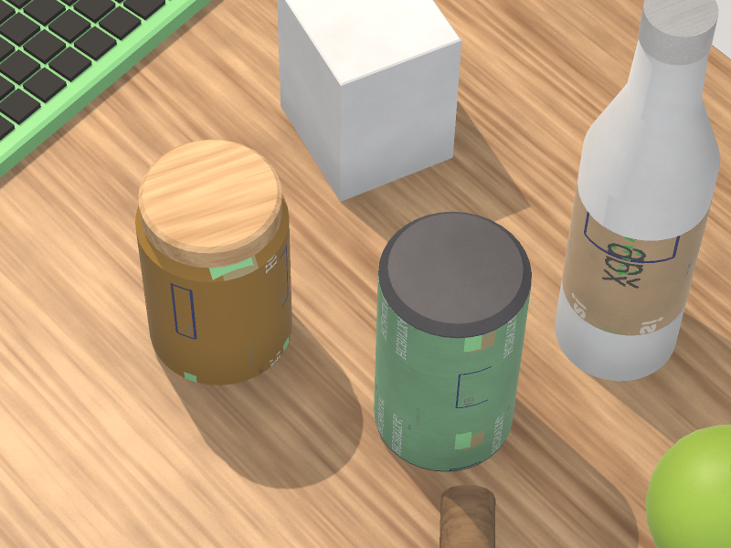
- foreground pick, pixel (722, 138) vs pixel (476, 364): Pixel (476, 364)
- pixel (529, 323) z-depth: 39.7 inches
- the box located at (369, 87) depth estimate: 38.8 inches
- the jar located at (215, 261) depth: 35.4 inches
